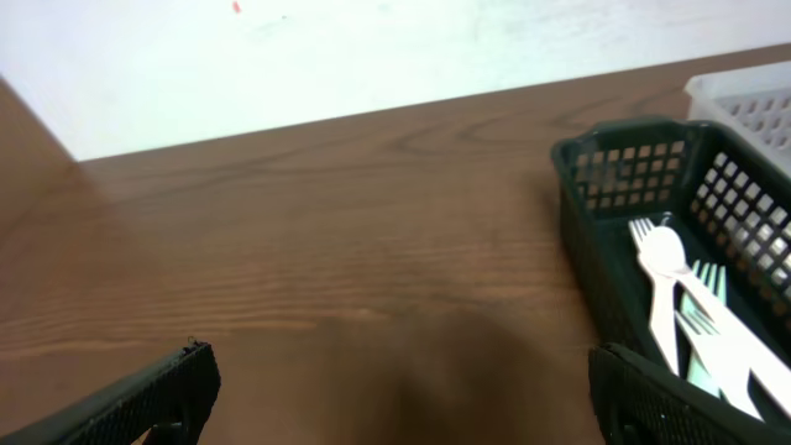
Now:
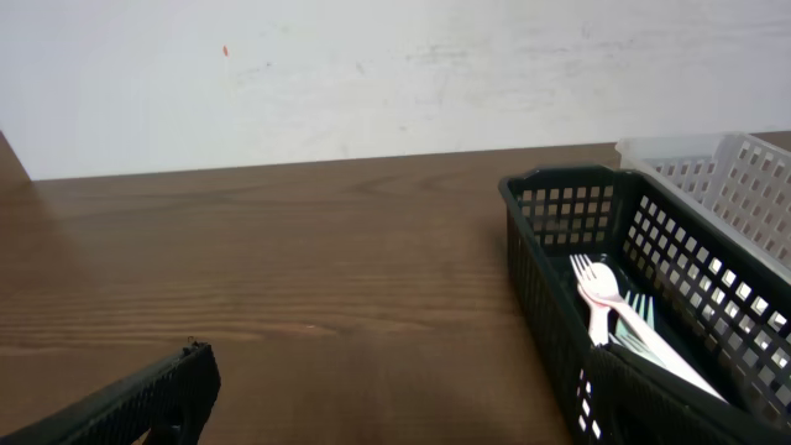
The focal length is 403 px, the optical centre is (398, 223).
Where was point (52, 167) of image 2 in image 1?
[93, 145]
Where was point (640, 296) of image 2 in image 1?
[711, 265]
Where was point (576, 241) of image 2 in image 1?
[637, 201]
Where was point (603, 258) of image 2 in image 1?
[667, 218]
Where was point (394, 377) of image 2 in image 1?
[451, 363]
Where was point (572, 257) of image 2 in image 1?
[633, 223]
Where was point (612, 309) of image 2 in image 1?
[677, 282]
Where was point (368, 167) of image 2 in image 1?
[402, 119]
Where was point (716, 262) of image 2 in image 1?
out of view
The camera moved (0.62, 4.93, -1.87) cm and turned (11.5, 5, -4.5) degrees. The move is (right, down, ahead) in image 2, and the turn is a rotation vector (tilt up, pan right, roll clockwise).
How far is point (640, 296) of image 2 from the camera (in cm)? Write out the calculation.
In image 1: (711, 265)
Lens distortion: small
Without the rotation = (711, 265) rotated by (-11.5, -5, 4.5) degrees = (664, 368)
Parallax in y = 368 - 296 = 72 px
Pixels from centre = 368 - 223 = 145 px
Depth = (focal length * move down - pixels from centre * move ahead) / parallax = (403 * 4.93 - 145 * (-1.87)) / 72 = (1986.79 - (-271.15)) / 72 = 2257.94 / 72 = 31.4 cm
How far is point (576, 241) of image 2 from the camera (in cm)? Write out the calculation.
In image 1: (637, 201)
Lens distortion: small
Without the rotation = (637, 201) rotated by (-11.5, -5, 4.5) degrees = (592, 298)
Parallax in y = 298 - 241 = 57 px
Pixels from centre = 298 - 223 = 75 px
Depth = (focal length * move down - pixels from centre * move ahead) / parallax = (403 * 4.93 - 75 * (-1.87)) / 57 = (1986.79 - (-140.25)) / 57 = 2127.04 / 57 = 37.3 cm
